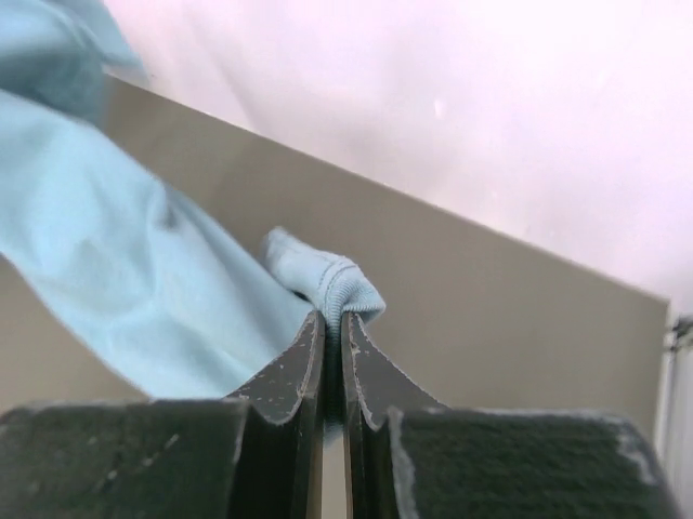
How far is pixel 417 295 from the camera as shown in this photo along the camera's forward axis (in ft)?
1.800

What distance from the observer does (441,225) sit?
60.1 centimetres

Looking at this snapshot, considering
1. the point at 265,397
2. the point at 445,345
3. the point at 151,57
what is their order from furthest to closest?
the point at 151,57
the point at 445,345
the point at 265,397

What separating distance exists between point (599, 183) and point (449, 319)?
0.750ft

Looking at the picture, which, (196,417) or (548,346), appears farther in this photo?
(548,346)

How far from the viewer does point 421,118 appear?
1.614ft

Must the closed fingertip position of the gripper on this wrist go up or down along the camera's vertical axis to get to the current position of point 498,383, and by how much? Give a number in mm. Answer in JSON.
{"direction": "down", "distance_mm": 123}

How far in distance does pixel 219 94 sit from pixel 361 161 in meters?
0.233

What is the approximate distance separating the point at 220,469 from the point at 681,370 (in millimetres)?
708

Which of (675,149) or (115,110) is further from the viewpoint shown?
(115,110)

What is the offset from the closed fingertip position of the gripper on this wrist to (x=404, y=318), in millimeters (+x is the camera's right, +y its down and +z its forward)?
(77, 49, 385)

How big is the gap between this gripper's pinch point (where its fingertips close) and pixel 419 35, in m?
0.362

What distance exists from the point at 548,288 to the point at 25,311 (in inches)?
26.12

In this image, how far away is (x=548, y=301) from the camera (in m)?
0.558

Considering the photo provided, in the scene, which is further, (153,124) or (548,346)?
(153,124)

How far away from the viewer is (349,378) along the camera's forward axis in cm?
9.0

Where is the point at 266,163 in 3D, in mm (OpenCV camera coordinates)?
(-119, -148, 633)

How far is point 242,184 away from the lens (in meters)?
0.614

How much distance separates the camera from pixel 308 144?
62.5 cm

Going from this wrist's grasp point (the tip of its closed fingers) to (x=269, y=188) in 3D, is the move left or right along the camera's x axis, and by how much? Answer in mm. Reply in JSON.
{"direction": "left", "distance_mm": 108}

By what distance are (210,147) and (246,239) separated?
173 millimetres

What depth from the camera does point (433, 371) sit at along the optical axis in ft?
1.660

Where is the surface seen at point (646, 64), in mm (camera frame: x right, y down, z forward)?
(245, -162, 341)

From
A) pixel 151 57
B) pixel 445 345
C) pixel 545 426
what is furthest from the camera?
pixel 151 57

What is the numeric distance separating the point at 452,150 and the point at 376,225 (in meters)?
0.145

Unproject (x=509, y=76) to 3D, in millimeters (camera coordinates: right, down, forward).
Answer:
(156, -179, 403)

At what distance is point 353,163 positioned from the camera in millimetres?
618
